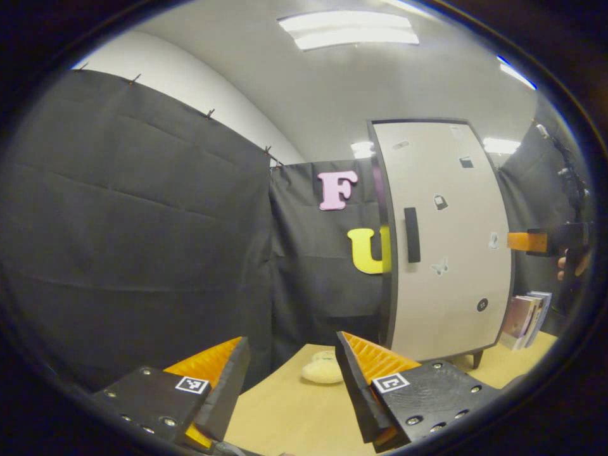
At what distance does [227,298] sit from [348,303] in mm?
315

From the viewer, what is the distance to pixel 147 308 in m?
0.257

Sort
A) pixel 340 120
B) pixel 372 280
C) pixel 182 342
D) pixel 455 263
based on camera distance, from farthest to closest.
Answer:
pixel 340 120, pixel 372 280, pixel 182 342, pixel 455 263

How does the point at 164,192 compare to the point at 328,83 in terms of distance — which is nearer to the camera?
the point at 164,192

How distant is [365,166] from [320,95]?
1.766 ft

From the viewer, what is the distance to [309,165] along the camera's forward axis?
560 mm

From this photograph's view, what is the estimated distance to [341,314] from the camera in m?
0.504

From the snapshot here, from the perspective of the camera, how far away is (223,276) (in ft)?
1.400

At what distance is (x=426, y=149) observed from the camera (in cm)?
24.8

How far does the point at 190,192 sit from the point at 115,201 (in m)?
0.168

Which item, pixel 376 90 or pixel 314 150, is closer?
pixel 376 90

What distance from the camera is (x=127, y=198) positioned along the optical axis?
250mm

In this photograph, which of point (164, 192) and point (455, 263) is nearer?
point (455, 263)

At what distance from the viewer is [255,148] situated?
1.905 feet

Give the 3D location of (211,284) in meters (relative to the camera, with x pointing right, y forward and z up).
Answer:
(-0.201, 0.394, -0.142)

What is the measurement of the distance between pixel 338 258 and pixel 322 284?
0.295 feet

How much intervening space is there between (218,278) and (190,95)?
0.660m

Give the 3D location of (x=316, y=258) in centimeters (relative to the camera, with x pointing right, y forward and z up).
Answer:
(3.5, 53.0, -9.0)

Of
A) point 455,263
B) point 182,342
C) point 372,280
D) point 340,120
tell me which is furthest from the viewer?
point 340,120

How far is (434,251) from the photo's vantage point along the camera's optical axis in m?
0.228

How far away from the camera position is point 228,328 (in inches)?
16.05

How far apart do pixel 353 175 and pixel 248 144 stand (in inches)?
13.01

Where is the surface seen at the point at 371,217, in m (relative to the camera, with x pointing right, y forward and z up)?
(0.187, 0.539, 0.033)
